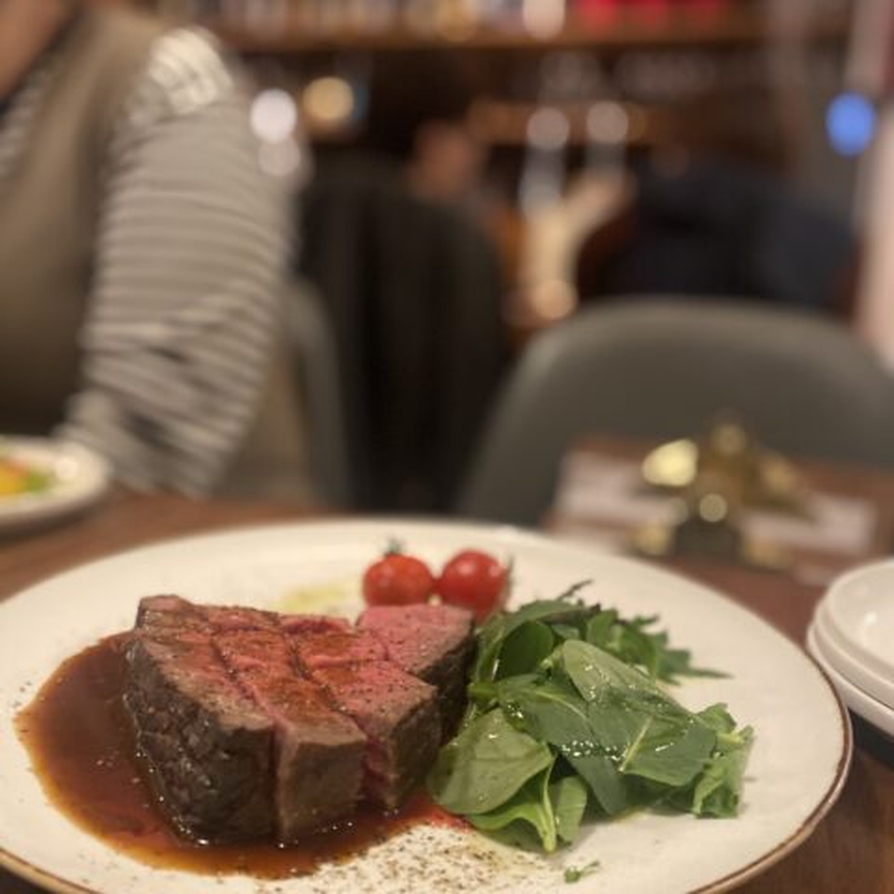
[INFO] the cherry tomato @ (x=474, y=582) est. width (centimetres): 2.6
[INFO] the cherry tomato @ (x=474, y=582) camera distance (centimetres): 70.7
